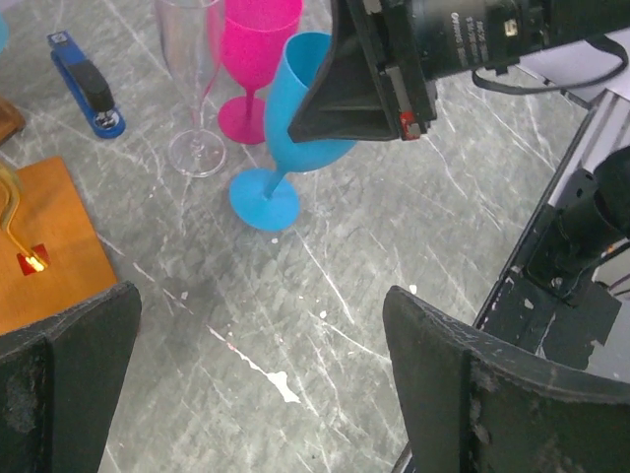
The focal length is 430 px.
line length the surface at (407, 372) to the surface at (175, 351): 32 centimetres
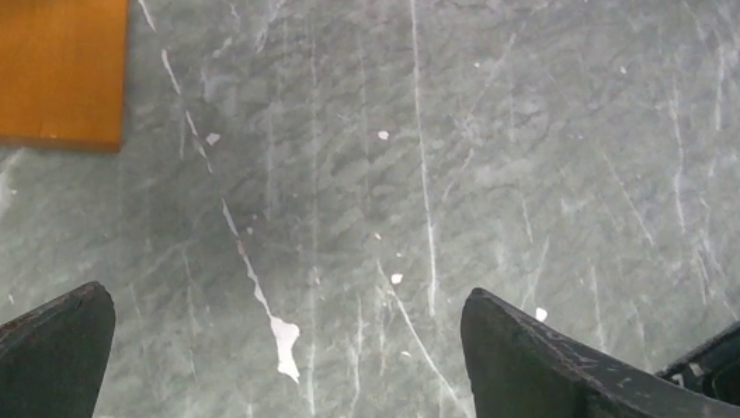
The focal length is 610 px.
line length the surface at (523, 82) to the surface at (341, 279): 21 centimetres
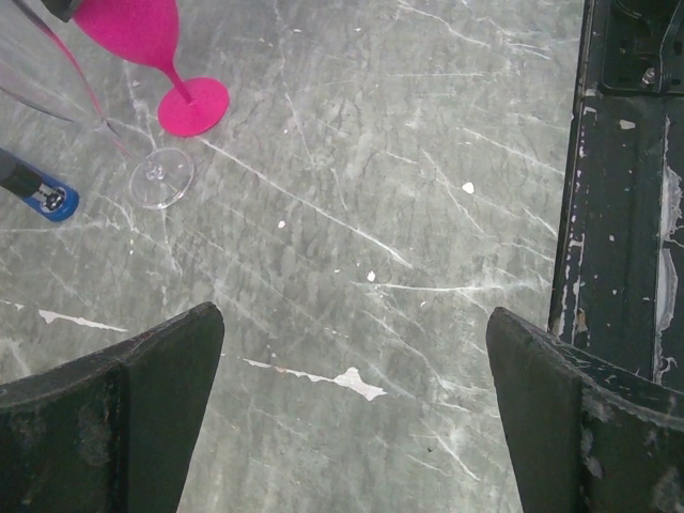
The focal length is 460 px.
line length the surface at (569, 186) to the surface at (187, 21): 45 centimetres
